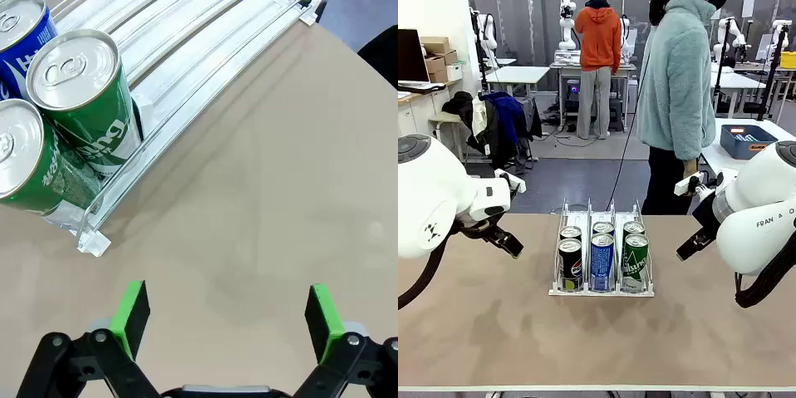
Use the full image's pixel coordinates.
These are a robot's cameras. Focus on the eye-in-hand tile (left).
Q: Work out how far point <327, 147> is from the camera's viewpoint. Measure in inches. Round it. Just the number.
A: 11
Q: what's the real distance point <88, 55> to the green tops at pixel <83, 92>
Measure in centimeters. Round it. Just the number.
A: 2
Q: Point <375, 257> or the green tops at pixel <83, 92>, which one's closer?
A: green tops at pixel <83, 92>
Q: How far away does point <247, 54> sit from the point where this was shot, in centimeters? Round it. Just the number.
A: 29
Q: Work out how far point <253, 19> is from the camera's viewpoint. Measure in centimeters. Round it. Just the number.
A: 31
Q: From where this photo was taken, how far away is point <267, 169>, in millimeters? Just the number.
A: 277
